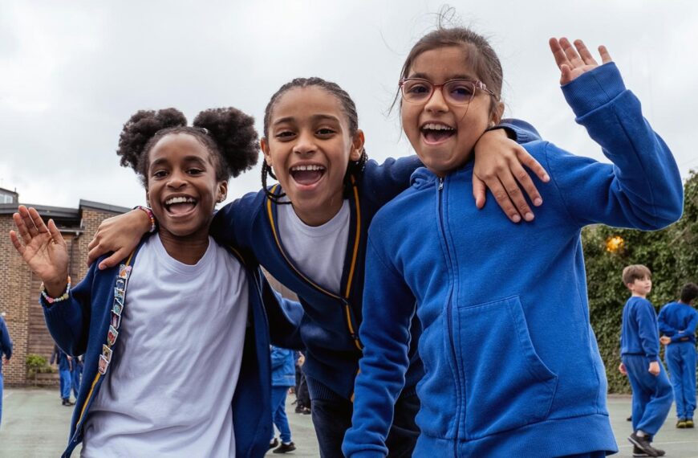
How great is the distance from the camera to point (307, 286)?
2.96 metres

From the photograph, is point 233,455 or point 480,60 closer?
point 480,60

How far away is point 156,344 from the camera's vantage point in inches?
114

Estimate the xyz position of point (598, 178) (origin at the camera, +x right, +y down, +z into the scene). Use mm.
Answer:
(616, -124, 1914)

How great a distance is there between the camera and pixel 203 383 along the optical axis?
294cm

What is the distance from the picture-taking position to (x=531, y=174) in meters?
2.05

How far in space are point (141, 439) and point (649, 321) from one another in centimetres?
700

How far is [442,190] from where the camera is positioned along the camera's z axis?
224 cm

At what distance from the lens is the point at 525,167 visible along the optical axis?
2072 millimetres

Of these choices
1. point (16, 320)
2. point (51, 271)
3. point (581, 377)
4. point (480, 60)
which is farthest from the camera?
point (16, 320)

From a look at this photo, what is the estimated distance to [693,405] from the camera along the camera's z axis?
10.4 m

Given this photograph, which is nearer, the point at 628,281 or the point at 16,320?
the point at 628,281

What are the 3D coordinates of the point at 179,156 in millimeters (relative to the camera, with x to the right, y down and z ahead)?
(-667, -286, 3045)

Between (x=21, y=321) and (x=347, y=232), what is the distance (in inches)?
1004

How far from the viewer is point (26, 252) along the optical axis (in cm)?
292

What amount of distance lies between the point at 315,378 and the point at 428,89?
1.44m

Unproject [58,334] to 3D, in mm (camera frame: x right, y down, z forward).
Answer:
(-1095, 398, 2924)

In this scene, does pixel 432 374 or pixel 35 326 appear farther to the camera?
pixel 35 326

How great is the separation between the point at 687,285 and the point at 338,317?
29.8 ft

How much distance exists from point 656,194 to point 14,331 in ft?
88.0

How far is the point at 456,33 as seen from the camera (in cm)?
234

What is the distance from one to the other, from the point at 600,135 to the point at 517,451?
2.55 ft

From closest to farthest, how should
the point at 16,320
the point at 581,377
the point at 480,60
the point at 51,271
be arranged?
the point at 581,377 → the point at 480,60 → the point at 51,271 → the point at 16,320
